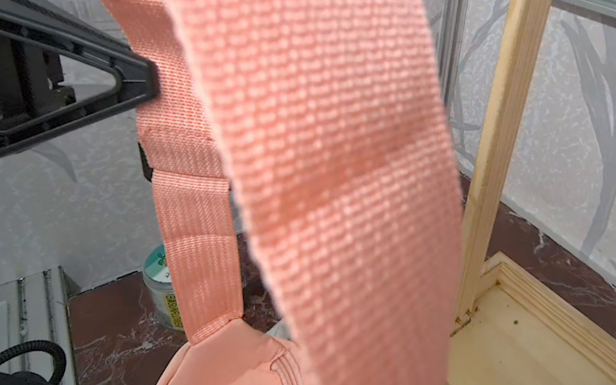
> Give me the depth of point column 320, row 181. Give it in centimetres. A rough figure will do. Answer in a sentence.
Point column 320, row 181 sits 6 centimeters from the camera.
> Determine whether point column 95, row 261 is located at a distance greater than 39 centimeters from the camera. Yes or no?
Yes.
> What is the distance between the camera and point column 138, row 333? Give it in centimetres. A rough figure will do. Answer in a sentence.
Seen from the camera, point column 138, row 333 lies at a depth of 64 centimeters.
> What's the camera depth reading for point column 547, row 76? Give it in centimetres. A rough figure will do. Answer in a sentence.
Looking through the camera, point column 547, row 76 is about 68 centimeters away.
